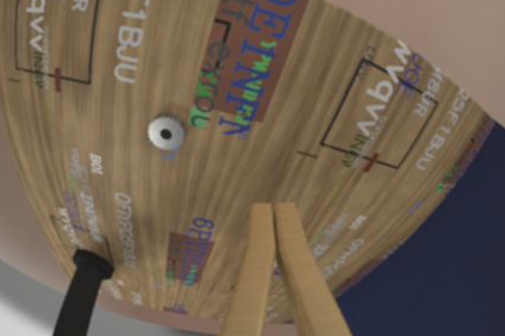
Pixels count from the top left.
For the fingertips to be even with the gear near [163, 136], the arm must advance 4.7 in.
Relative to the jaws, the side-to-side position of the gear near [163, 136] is 3.5 in to the left.
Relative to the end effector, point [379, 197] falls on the right.
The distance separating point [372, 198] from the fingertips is 9.4 in.
